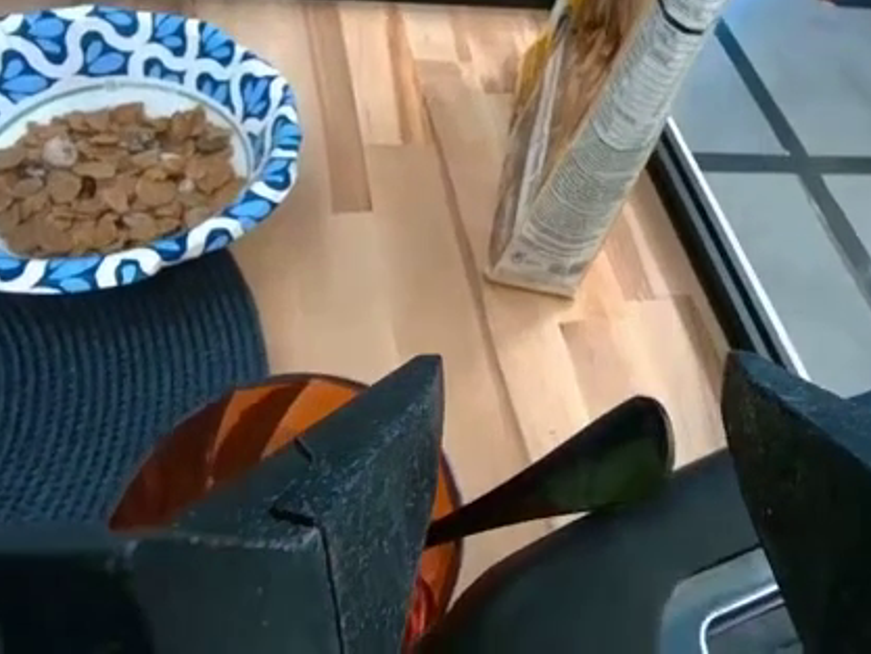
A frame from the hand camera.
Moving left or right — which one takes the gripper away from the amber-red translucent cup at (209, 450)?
right
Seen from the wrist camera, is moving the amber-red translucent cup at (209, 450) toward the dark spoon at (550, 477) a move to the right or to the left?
right
